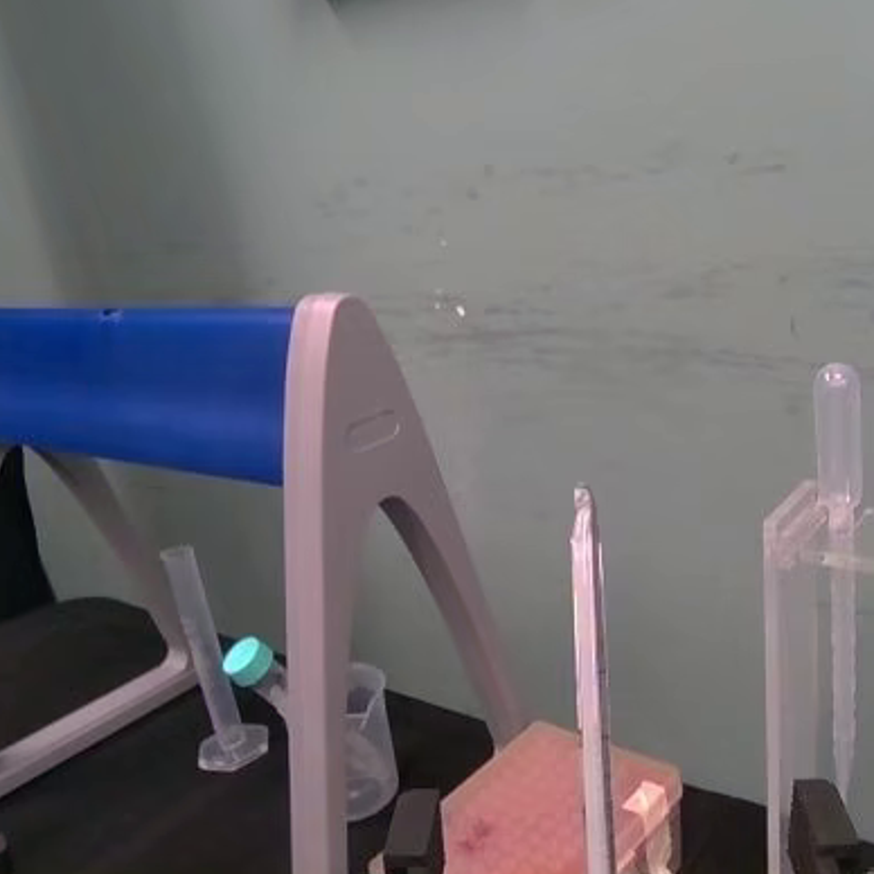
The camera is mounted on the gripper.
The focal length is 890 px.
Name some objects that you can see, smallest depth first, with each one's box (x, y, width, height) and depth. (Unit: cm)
plastic transfer pipette: [813, 363, 50, 434], 28.7 cm
clear plastic beaker: [345, 662, 54, 160], 47.0 cm
clear plastic stick: [162, 545, 106, 228], 52.8 cm

